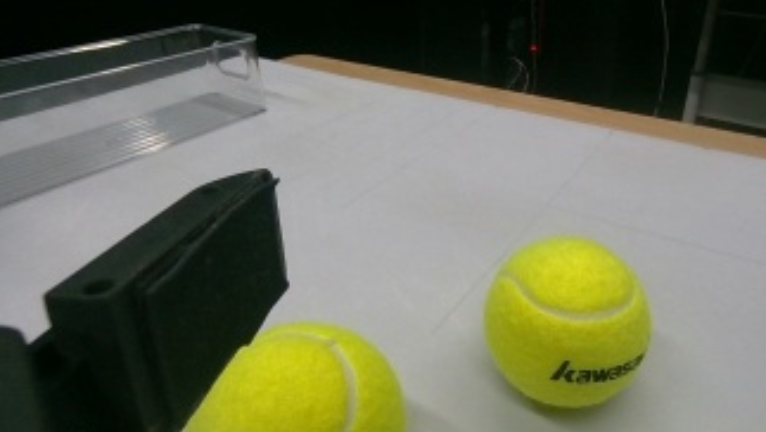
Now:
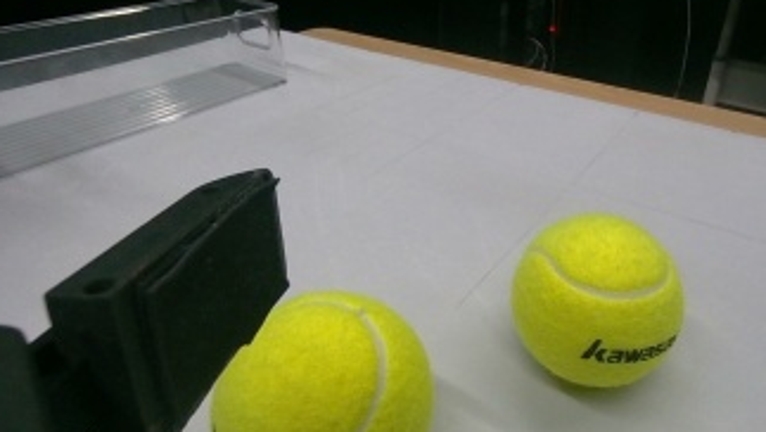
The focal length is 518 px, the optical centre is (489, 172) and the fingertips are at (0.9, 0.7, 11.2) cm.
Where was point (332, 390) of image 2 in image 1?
[301, 422]
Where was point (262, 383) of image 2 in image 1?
[231, 418]
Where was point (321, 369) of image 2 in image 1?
[290, 401]
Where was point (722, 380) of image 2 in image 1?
[693, 396]
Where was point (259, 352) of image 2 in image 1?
[230, 386]
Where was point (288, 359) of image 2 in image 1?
[257, 393]
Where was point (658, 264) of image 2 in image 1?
[623, 285]
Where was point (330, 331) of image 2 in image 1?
[300, 363]
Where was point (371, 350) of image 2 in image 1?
[340, 380]
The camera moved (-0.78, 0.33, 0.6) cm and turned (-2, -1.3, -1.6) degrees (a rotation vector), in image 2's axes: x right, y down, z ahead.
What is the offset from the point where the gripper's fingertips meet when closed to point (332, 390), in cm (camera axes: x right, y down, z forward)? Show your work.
Same point in image 1: (301, 422)
Lens distortion: small, but the point shifts too little to triangulate reliably
Estimated depth ~ 13.4 cm
Right of the camera = (x - centre x) * depth / focal length = (332 - 489) * 13.4 / 518 = -4.1 cm
Down from the camera = (y - centre y) * depth / focal length = (390 - 172) * 13.4 / 518 = 5.6 cm
Offset = (right, down, depth) - fingertips = (-4.1, 5.6, 13.4) - (0.9, 0.7, 11.2) = (-5.0, 4.9, 2.2) cm
Between the fingers? no
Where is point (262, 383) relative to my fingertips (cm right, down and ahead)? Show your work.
Same point in image 1: (231, 418)
Lens distortion: small
Corrected for the turn = (231, 418) rotated by (2, 1.3, 1.6) degrees = (243, 387)
Disparity in x = 243 - 262 = -19 px
Pixels from centre = 243 - 489 = -246 px
Depth = (focal length * move right - pixels from centre * move ahead) / disparity = (518 * (-0.78) - (-246) * 0.6) / (-19) = (-404.04 - (-147.6)) / (-19) = -256.44 / (-19) = 13.5 cm
Right of the camera = (x - centre x) * depth / focal length = (262 - 489) * 13.5 / 518 = -5.9 cm
Down from the camera = (y - centre y) * depth / focal length = (383 - 172) * 13.5 / 518 = 5.5 cm
Offset = (right, down, depth) - fingertips = (-5.9, 5.5, 13.5) - (0.9, 0.7, 11.2) = (-6.8, 4.8, 2.3) cm
Between the fingers? no
